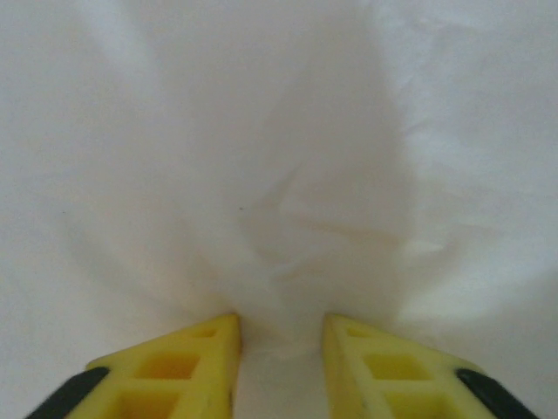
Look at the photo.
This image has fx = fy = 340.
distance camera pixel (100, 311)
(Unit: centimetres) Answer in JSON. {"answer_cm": 8.9}
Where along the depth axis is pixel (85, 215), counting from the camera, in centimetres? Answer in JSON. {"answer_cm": 8.5}
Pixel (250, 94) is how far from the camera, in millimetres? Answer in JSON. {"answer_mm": 76}
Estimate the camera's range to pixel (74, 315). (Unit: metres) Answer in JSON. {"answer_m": 0.089}
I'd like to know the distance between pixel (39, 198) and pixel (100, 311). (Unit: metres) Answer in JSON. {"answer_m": 0.032}
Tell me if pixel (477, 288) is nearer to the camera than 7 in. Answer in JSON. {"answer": true}
